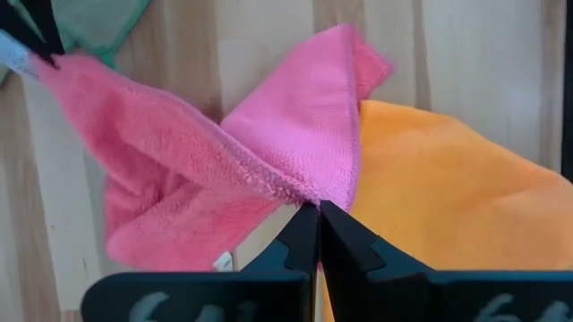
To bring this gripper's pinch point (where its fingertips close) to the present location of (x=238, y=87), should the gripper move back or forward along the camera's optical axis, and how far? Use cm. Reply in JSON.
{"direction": "forward", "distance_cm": 15.3}

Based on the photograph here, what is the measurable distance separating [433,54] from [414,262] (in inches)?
10.23

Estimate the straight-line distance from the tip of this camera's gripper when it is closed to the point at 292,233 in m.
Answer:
0.033

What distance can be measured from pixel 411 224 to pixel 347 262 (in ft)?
0.763

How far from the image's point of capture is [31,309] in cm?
27.7

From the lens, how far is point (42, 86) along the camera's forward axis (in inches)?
10.09

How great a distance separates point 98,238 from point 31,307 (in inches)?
3.78

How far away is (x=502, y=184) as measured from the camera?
0.243 m

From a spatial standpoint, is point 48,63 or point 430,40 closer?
point 48,63

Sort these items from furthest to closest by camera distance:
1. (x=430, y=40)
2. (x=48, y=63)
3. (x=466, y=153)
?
(x=430, y=40) > (x=466, y=153) > (x=48, y=63)

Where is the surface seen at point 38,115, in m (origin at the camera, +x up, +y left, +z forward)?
(0.044, 0.226, 0.259)

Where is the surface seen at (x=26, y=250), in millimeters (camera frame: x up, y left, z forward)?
(-82, 248, 271)

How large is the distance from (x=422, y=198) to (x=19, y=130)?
0.372 meters

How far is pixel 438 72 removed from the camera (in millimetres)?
266

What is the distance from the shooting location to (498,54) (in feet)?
0.873

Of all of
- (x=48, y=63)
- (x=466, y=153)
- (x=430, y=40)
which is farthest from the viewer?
(x=430, y=40)

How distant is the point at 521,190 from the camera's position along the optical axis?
24.4 centimetres

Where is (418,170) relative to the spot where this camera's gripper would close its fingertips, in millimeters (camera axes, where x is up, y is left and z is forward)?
(14, -102, 141)

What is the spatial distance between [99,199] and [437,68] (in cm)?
33.6

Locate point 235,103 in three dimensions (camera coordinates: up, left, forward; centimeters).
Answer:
(5.5, 4.9, 26.4)

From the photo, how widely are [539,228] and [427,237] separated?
88 millimetres

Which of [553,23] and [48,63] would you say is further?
[553,23]

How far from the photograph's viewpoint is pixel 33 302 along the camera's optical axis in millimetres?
277

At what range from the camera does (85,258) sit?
0.898 feet

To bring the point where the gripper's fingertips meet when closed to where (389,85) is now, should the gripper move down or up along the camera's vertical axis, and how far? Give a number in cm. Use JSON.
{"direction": "up", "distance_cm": 9.2}

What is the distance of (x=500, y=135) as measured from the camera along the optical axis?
0.274 metres

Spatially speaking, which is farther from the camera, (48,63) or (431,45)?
(431,45)
